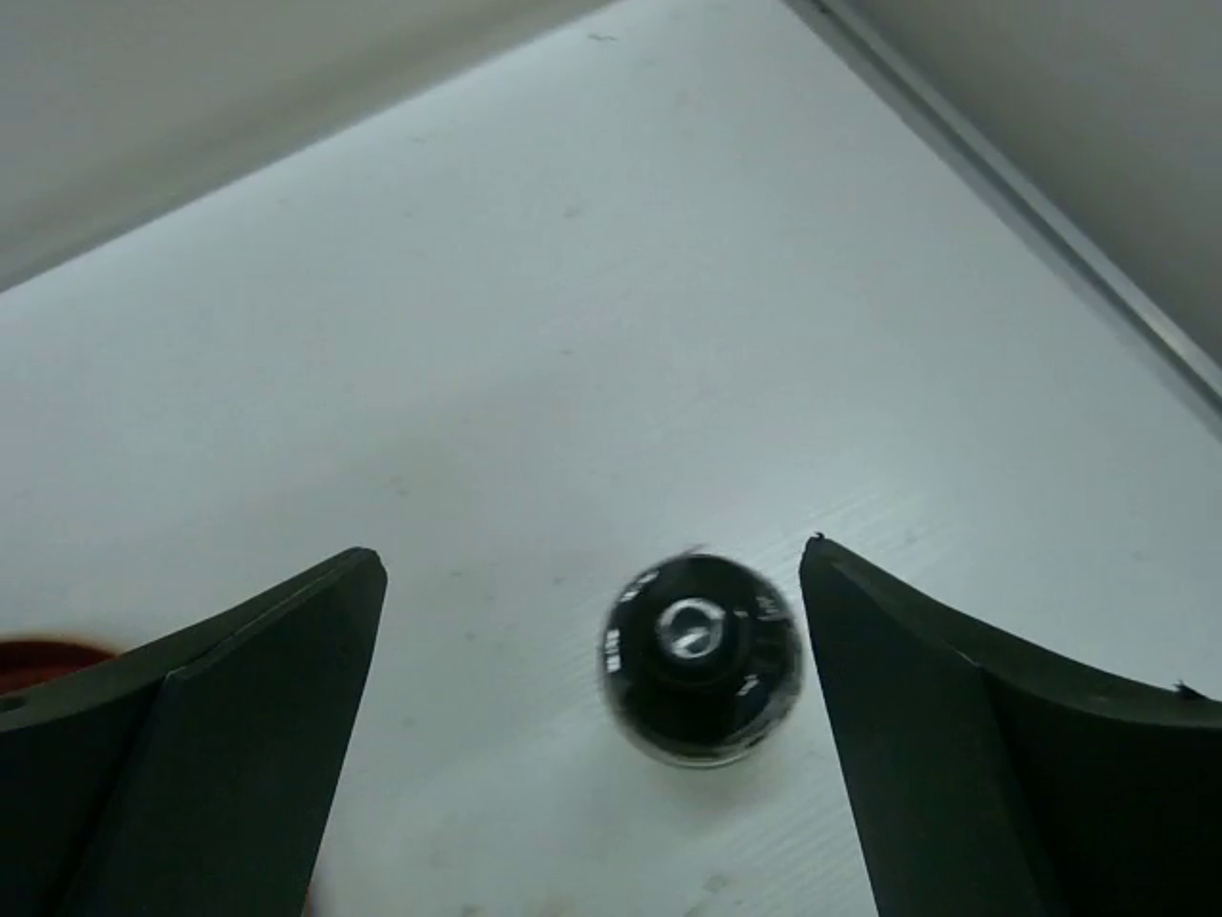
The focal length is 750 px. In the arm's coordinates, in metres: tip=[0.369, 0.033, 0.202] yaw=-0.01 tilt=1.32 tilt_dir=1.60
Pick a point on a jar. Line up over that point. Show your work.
Jar: at (699, 656)
Spot straight below the gripper: (632, 634)
Gap right in the picture ≈ 0.019 m
Gap up in the picture ≈ -0.009 m
Picture right, in the arm's axes = (cos(yaw), sin(yaw)) = (cos(-0.01), sin(-0.01)) = (1.000, -0.010)
Picture up, in the arm's axes = (-sin(yaw), cos(yaw)) = (0.010, 1.000)
Move = gap right · picture right + gap up · picture up = 0.019 · (1.000, -0.010) + (-0.009) · (0.010, 1.000) = (0.019, -0.009) m
Target = tip + move = (0.369, 0.033) + (0.019, -0.009) = (0.388, 0.024) m
Distance to move = √(0.019² + (-0.009)²) = 0.021 m
Lined up already (within 0.02 m)? 0.021 ≥ 0.02, so no
